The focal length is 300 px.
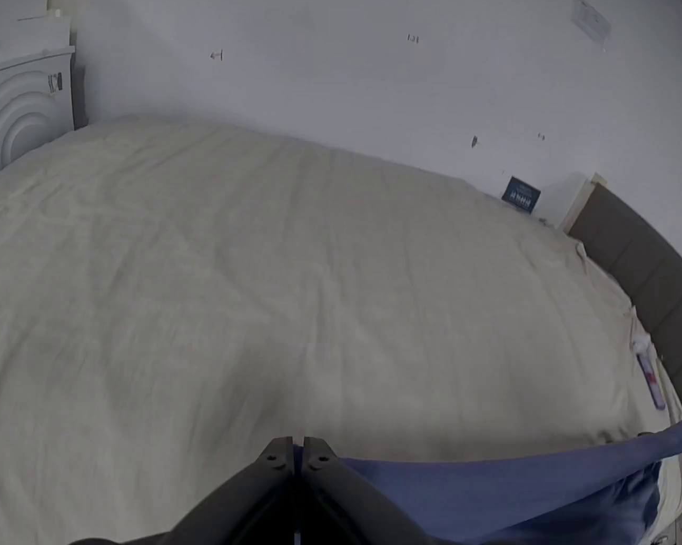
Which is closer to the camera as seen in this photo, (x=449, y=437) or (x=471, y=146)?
(x=449, y=437)

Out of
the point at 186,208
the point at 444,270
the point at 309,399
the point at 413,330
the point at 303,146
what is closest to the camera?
the point at 309,399

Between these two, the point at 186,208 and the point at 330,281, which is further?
the point at 186,208

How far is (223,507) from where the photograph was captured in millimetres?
56

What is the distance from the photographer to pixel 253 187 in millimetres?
538

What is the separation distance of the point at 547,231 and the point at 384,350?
1063 mm

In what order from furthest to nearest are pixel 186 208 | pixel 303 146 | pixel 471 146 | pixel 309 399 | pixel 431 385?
pixel 471 146, pixel 303 146, pixel 186 208, pixel 431 385, pixel 309 399

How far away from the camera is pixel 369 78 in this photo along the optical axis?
90.9 centimetres

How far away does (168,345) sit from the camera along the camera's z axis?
244mm

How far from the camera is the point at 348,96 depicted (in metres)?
0.949

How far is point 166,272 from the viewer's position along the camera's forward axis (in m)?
0.312

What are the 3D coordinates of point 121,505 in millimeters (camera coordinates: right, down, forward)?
(-153, 165, 126)

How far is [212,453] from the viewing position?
0.609 ft

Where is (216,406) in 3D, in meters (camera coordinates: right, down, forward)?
(-0.102, 0.112, 0.216)

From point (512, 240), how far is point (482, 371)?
0.538 metres

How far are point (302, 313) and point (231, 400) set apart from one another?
128 mm

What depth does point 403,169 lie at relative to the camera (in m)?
0.960

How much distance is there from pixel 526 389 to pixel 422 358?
173 mm

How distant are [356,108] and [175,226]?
842 mm

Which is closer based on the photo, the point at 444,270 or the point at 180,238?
the point at 180,238

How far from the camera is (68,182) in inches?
16.16

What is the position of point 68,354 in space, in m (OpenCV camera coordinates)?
(-0.257, 0.071, 0.195)

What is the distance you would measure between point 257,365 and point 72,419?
0.592 feet
